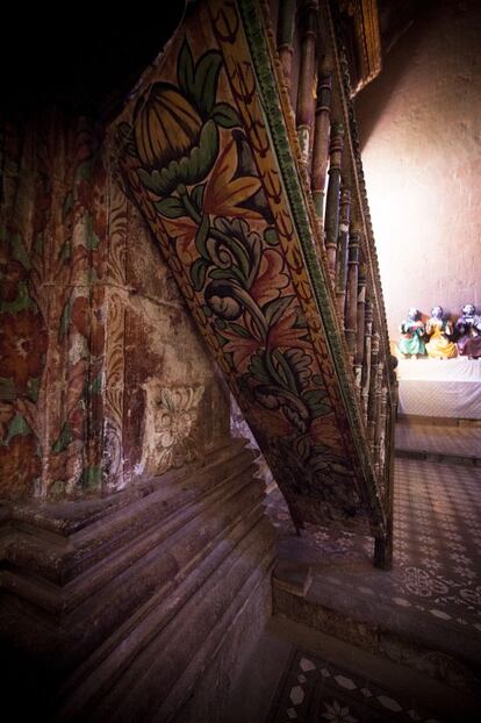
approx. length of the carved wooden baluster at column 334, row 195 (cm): 65
